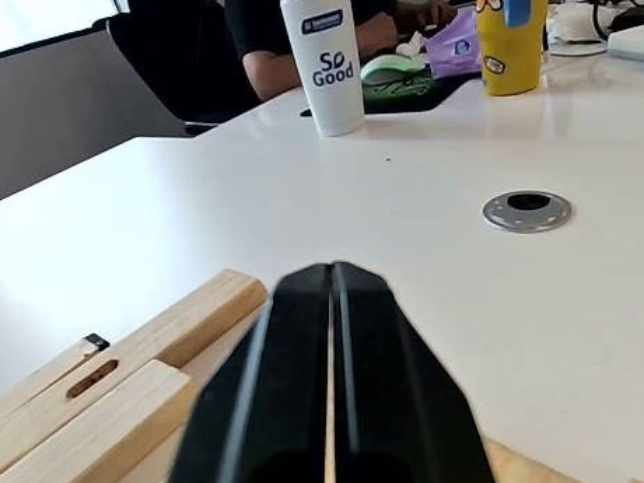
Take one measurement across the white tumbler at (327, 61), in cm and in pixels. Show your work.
Physical span ≈ 7.8 cm
Endpoints: (298, 69), (358, 53)
Span in pixels = √((358 - 298)² + (69 - 53)²) = 62 px
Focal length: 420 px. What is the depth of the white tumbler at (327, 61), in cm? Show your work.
Depth = focal length × physical span / span in pixels = 420 × 7.8 / 62 = 52.8 cm
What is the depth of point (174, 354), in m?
0.251
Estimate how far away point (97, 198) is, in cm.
56.8
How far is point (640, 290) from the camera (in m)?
0.222
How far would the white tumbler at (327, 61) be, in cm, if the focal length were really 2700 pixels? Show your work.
Depth = focal length × physical span / span in pixels = 2700 × 7.8 / 62 = 339.7 cm
